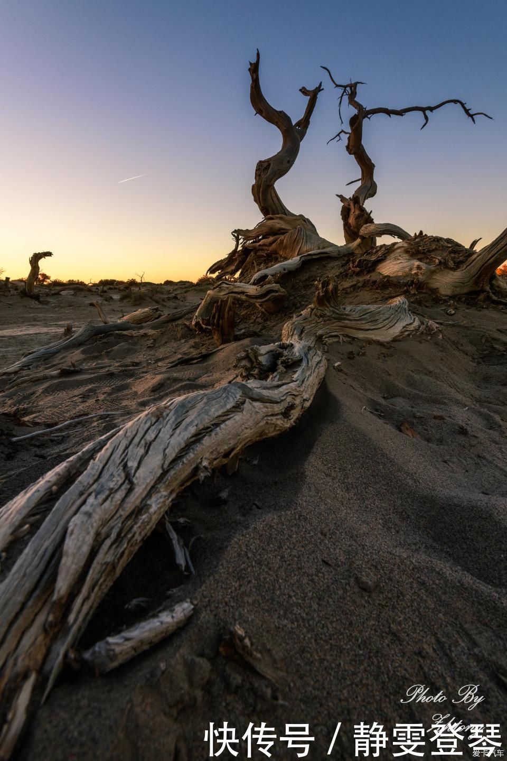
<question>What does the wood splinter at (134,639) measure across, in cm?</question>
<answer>About 6.6 cm across.</answer>
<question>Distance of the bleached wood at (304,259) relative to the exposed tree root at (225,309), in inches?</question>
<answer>Looks like 44.2 in.</answer>
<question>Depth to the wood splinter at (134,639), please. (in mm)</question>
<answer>I'd say 1201 mm.</answer>
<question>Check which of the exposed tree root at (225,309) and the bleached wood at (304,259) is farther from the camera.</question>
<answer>The bleached wood.</answer>
